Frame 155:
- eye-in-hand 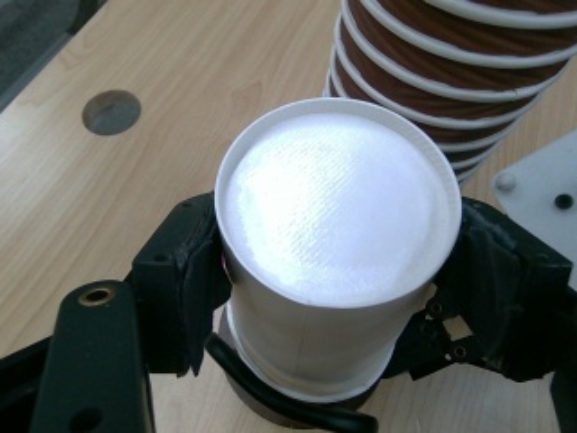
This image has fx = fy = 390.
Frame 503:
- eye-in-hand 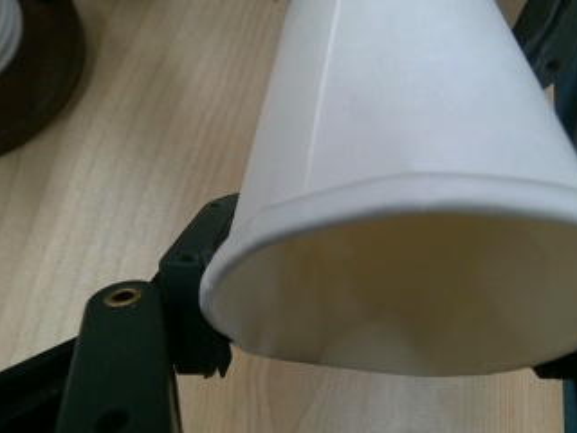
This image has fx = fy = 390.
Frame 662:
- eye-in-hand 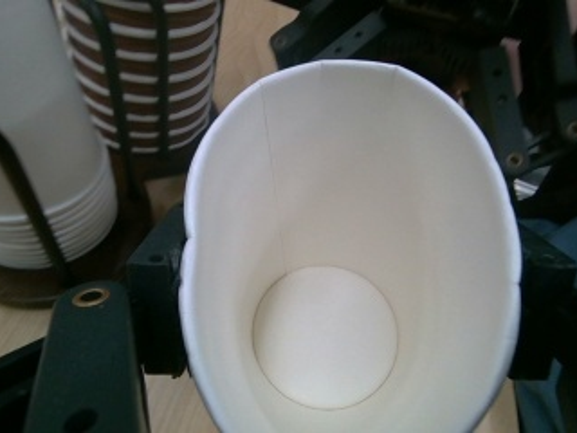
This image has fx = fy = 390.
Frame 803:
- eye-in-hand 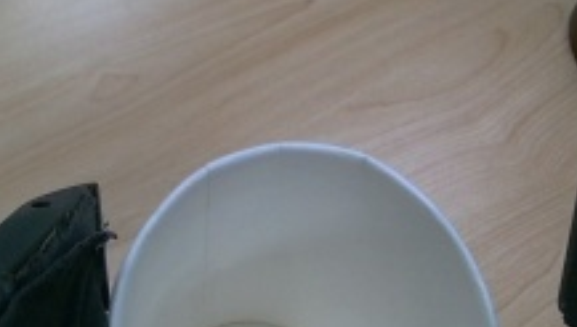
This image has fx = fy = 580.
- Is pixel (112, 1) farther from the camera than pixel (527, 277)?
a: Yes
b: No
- a
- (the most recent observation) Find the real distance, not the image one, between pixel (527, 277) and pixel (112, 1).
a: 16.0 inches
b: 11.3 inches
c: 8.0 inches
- c
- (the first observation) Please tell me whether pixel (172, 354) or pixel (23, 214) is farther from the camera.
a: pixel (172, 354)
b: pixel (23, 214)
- b
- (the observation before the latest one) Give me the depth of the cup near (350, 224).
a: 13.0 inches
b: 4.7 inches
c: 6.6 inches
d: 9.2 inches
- b
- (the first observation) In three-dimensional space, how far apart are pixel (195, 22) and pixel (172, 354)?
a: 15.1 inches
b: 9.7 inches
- a
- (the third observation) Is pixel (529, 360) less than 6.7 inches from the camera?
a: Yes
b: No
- a
